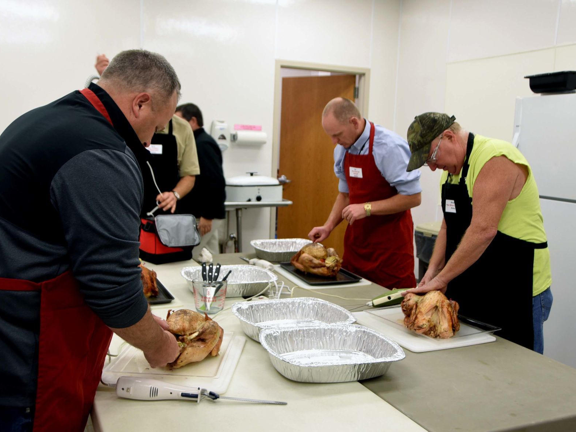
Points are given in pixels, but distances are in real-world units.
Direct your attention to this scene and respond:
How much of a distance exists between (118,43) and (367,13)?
273 centimetres

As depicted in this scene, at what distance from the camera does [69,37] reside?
4.36 m

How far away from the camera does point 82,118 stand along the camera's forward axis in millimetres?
1139

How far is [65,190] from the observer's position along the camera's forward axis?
3.52 ft

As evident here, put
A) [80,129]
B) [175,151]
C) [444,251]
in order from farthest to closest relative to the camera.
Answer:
[175,151], [444,251], [80,129]

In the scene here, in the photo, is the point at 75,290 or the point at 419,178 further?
the point at 419,178

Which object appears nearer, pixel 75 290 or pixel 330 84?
pixel 75 290

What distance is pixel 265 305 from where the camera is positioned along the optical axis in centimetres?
190

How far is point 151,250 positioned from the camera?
2687mm

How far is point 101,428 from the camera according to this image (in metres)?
1.15

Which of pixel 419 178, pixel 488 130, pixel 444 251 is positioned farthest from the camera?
pixel 488 130

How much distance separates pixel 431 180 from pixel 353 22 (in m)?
1.96

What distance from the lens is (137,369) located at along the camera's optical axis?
1.43m

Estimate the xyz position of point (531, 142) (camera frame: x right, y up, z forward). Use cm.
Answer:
(168, 50, 336)

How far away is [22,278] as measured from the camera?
3.70 ft

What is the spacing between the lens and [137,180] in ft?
3.86

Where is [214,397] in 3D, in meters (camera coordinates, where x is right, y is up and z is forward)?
(-0.19, -0.47, 1.27)

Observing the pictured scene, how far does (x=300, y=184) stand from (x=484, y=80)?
249cm

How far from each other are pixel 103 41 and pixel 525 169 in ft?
12.8

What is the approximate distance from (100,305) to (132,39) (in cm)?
403

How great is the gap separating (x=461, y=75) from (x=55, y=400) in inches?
180

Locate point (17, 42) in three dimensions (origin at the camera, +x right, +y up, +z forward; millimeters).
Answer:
(-2307, 1486, 4214)

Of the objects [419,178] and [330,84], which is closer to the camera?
[419,178]
